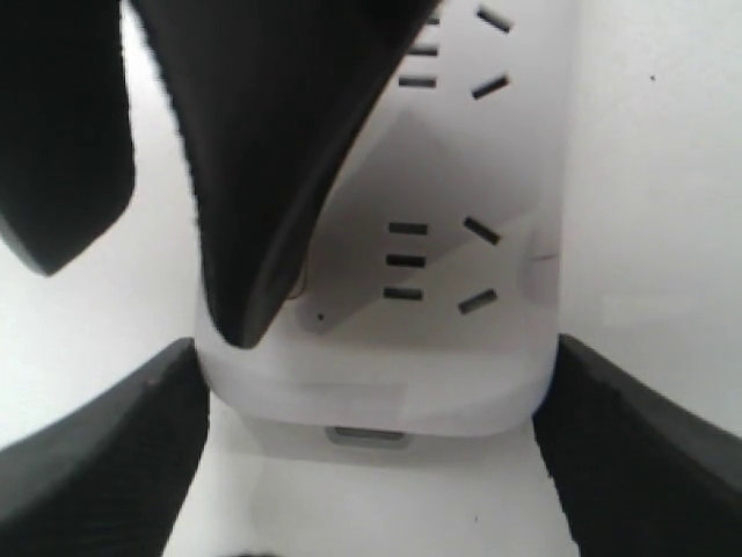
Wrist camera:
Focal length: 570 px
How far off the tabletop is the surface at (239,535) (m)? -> 0.000m.
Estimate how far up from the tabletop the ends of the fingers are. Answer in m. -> 0.017m.
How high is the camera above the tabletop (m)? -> 0.139m.
